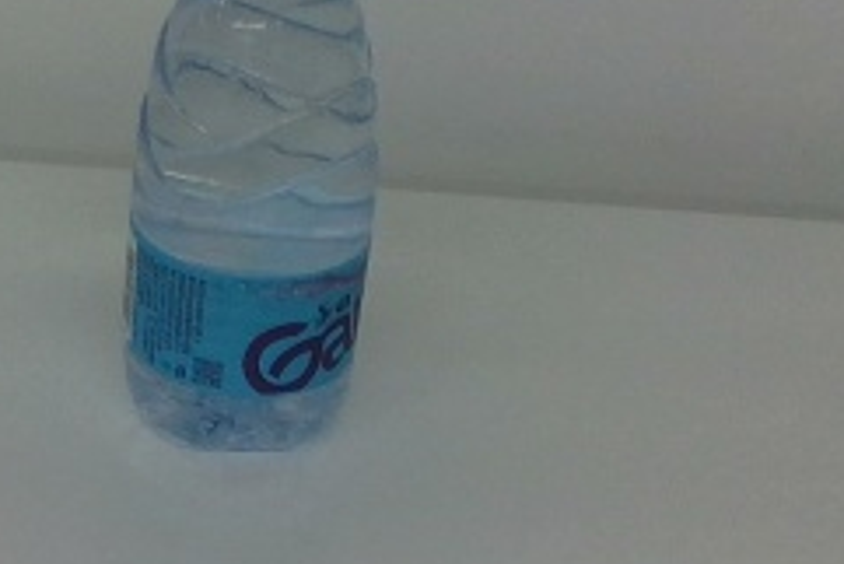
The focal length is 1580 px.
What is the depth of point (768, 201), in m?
0.67
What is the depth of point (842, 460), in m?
0.48
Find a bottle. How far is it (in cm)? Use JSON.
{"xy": [253, 152], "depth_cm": 38.6}
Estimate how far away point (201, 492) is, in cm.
43.5
